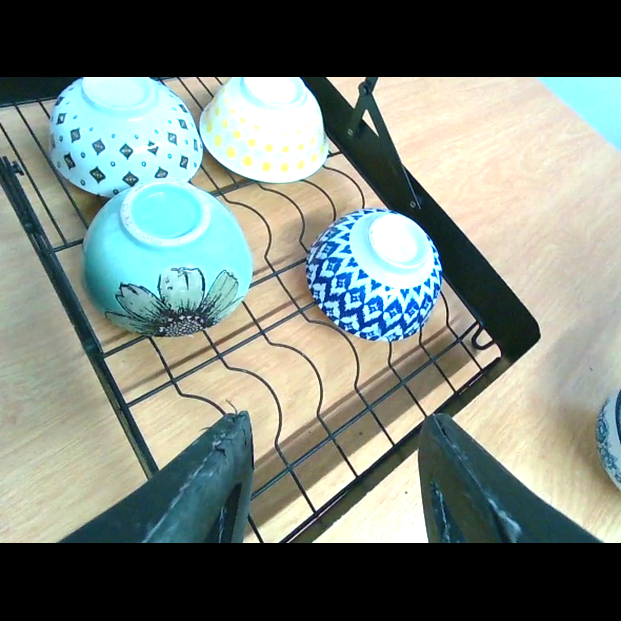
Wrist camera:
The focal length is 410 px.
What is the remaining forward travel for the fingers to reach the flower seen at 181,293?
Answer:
162 mm
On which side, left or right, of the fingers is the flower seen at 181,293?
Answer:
left
